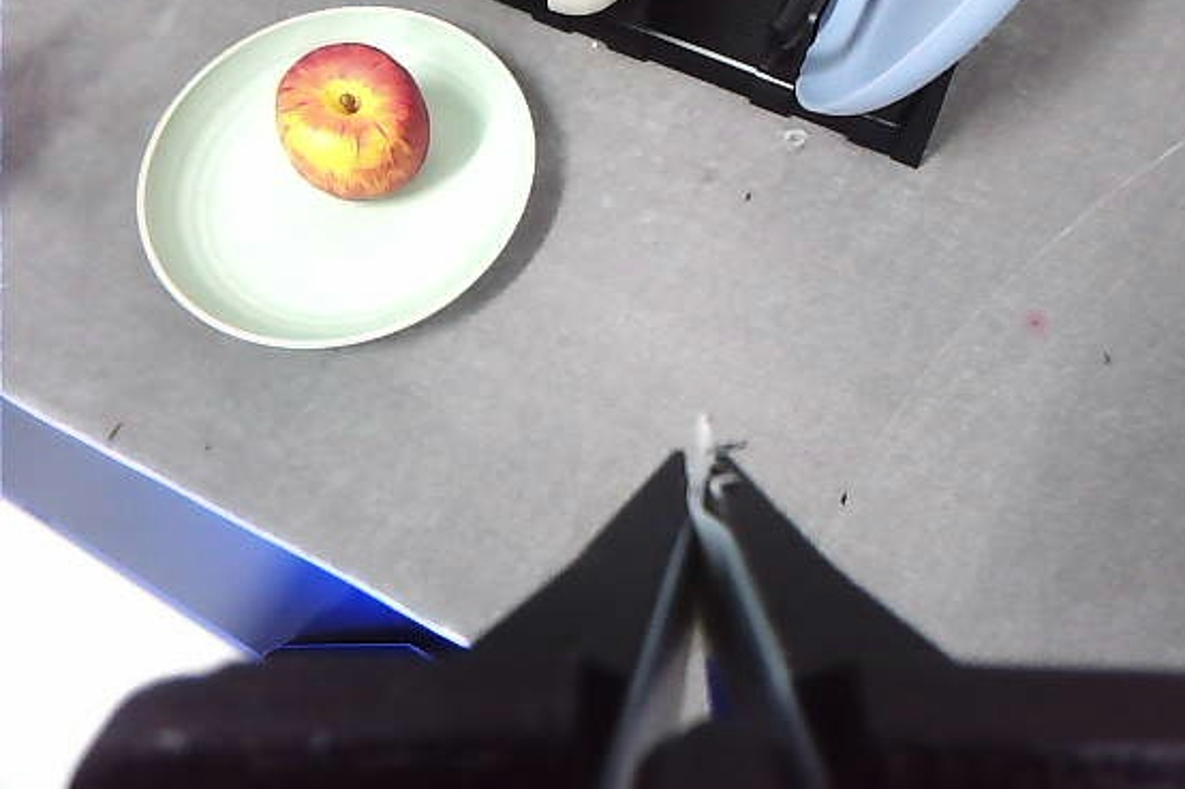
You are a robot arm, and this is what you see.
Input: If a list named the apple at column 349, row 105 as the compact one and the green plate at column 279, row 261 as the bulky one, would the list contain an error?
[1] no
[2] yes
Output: [1]
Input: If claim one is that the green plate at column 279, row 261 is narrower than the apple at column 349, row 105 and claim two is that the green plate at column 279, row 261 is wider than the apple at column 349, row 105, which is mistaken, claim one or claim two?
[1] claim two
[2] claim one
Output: [2]
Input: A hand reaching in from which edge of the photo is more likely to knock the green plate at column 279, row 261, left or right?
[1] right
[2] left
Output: [2]
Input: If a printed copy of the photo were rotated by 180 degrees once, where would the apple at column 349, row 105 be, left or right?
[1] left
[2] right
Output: [2]
